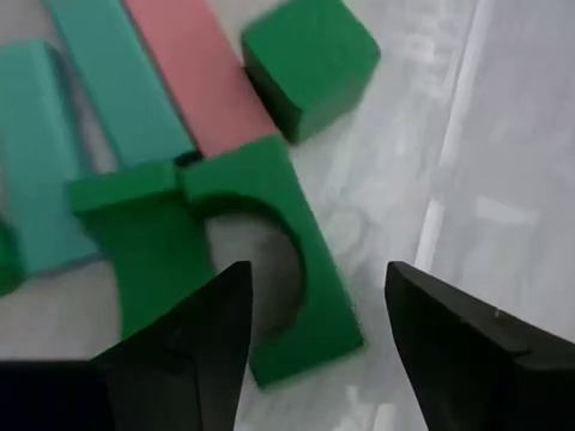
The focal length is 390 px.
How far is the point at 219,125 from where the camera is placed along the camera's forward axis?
0.12 m

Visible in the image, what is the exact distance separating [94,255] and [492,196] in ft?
0.44

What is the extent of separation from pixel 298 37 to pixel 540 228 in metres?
0.10

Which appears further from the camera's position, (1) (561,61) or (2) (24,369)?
(1) (561,61)

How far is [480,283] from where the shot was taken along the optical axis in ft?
0.43

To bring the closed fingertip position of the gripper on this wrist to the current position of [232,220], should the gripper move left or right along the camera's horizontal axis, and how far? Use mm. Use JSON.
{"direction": "left", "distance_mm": 26}

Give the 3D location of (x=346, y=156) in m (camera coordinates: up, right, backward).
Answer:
(0.021, 0.020, -0.136)

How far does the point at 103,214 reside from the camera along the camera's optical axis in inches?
4.30

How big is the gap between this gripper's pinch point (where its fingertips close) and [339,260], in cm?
2.4

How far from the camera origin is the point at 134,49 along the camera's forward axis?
12.4 cm

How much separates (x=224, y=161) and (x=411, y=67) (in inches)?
3.19

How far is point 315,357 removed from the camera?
0.10 metres

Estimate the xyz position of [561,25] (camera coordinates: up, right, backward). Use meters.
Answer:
(0.070, 0.100, -0.144)

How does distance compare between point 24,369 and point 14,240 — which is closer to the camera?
point 24,369

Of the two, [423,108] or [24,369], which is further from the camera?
[423,108]

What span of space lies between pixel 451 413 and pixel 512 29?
13.7 centimetres

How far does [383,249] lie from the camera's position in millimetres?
132

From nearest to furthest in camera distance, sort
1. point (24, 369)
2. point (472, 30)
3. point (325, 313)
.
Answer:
point (24, 369)
point (325, 313)
point (472, 30)

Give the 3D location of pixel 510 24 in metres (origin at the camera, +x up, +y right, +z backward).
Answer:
(0.070, 0.082, -0.144)

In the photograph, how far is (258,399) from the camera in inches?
4.88

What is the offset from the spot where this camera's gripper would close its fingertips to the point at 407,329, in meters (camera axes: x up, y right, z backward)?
(-0.008, 0.020, 0.018)

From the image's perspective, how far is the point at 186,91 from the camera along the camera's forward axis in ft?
0.41

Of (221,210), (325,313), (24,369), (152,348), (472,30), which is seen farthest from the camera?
(472,30)

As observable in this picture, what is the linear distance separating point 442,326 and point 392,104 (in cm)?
8.8

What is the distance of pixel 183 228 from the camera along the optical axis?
0.369 ft

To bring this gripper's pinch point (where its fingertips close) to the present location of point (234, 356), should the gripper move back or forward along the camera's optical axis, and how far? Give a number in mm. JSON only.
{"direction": "back", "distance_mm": 25}

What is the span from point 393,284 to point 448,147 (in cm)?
6.2
